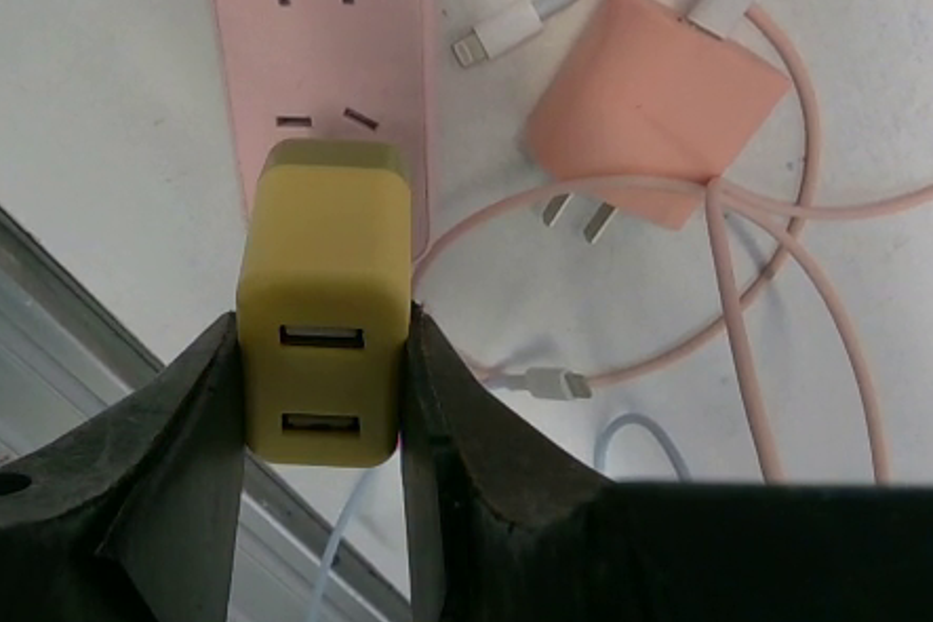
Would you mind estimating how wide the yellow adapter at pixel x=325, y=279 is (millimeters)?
Just about 27 millimeters.

